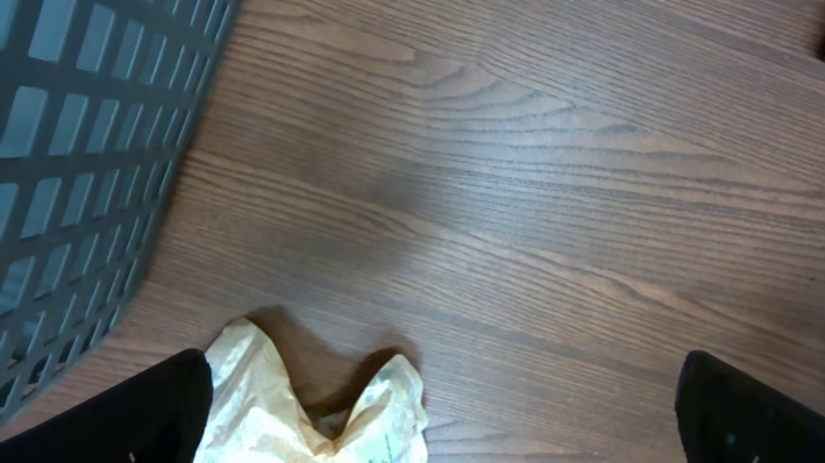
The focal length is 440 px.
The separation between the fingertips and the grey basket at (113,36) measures 19.5cm.
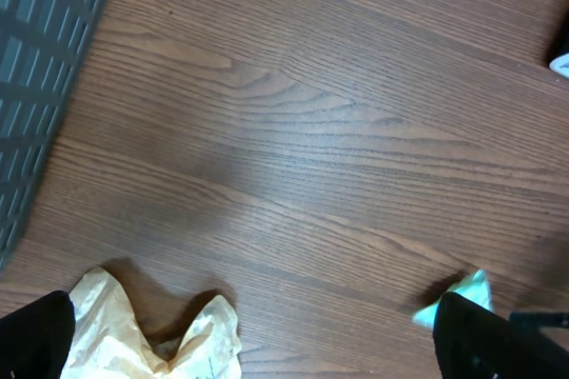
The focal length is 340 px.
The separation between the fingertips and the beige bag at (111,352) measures 27.5cm.
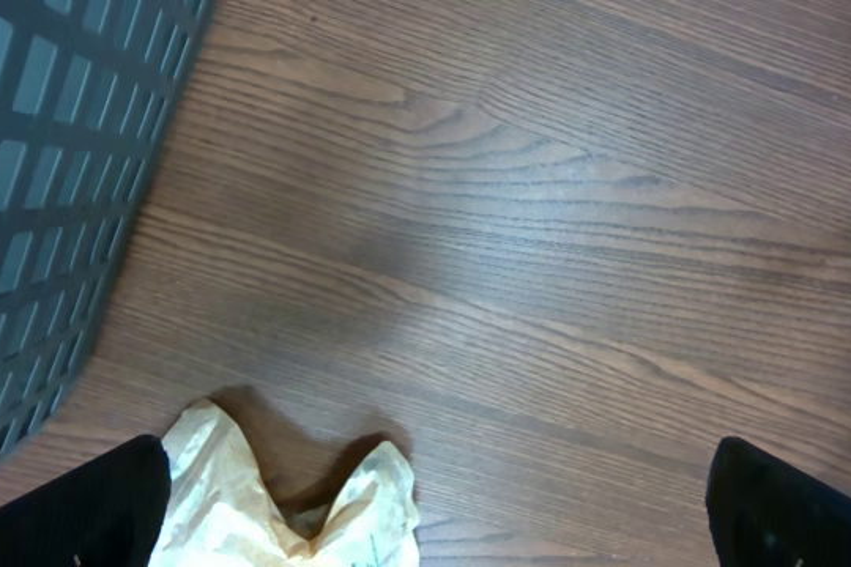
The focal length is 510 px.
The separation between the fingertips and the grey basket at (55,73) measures 19.6cm.
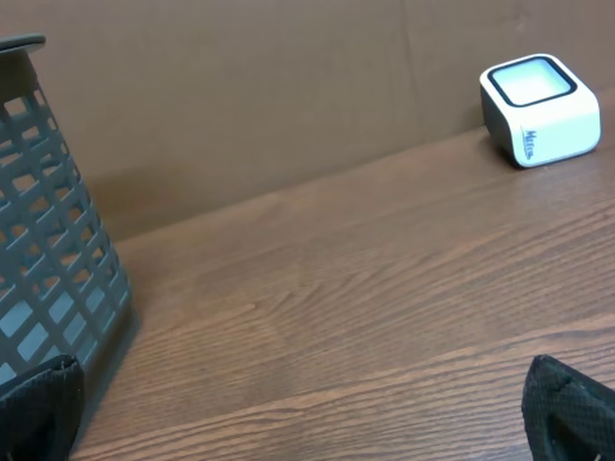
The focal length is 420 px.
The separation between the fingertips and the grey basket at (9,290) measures 26.2cm.
